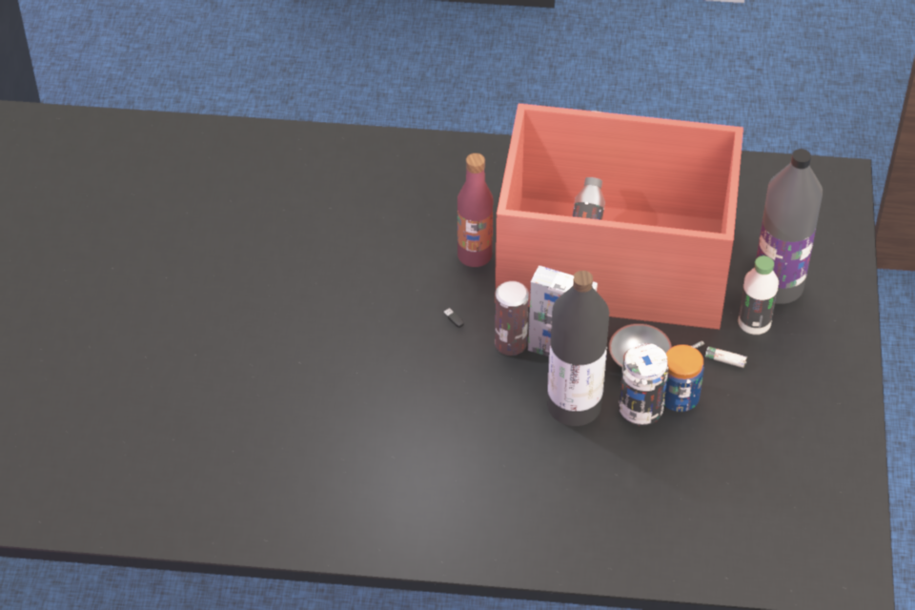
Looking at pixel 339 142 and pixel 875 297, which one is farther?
pixel 339 142

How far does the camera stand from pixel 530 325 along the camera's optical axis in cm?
325.8

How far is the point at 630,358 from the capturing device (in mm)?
3126

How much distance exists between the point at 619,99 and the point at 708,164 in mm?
1648

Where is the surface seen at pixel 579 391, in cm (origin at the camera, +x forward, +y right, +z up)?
(313.7, 19.3, -13.6)

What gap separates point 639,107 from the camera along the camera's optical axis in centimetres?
500.5

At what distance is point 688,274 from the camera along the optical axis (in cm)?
324.8

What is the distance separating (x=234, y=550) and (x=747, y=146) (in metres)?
2.274

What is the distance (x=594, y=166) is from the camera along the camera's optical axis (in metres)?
3.445

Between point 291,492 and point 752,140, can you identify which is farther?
point 752,140

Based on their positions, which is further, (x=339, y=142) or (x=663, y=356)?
(x=339, y=142)

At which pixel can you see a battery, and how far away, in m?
(725, 356), 3.278 m

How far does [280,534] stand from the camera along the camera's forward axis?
3071 millimetres

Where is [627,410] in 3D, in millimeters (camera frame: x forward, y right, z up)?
(3184, 272, -168)

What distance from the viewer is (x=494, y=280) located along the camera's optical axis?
3409 mm

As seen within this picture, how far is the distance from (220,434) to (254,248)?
404 millimetres

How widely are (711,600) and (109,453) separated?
0.977m

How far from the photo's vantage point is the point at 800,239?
325.5cm
